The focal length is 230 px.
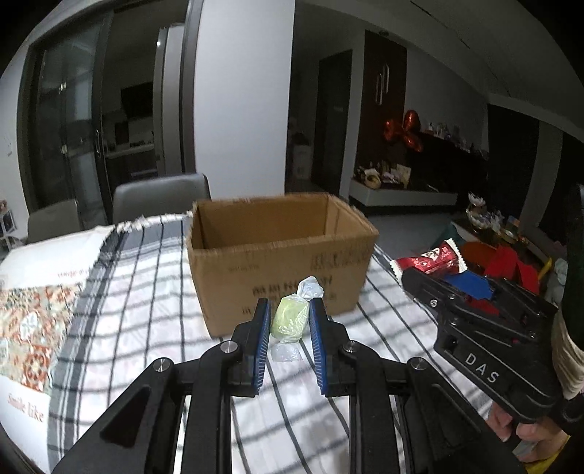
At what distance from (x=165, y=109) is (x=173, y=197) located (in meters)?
0.99

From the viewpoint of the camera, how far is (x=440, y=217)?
2.78 meters

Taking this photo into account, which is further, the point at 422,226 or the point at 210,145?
the point at 422,226

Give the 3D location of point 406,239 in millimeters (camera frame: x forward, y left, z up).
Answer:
(2121, -1230, 86)

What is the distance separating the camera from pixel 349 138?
95.63 inches

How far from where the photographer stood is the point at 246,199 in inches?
13.68

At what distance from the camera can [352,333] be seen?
31.6cm

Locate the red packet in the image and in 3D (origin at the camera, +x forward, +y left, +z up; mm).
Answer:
(429, 259), at (147, -107, -8)

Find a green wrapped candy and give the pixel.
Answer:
(290, 319)

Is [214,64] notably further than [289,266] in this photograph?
Yes

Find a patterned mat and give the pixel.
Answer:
(33,328)

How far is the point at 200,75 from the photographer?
37.54 inches

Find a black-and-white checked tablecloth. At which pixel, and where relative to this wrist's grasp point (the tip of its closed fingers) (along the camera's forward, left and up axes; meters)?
(139,321), offset (0.169, 0.250, -0.087)

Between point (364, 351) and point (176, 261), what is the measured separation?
46.0 cm

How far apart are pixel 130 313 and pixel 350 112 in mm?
2829

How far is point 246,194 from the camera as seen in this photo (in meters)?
1.48

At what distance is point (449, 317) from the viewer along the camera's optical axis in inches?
3.52

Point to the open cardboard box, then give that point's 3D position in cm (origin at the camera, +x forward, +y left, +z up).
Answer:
(281, 255), at (24.3, 0.8, -0.8)

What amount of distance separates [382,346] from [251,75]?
1.46 meters

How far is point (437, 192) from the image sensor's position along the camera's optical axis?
255.8 cm

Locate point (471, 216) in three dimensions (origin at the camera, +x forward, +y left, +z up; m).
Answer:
(1.515, -1.637, 0.288)
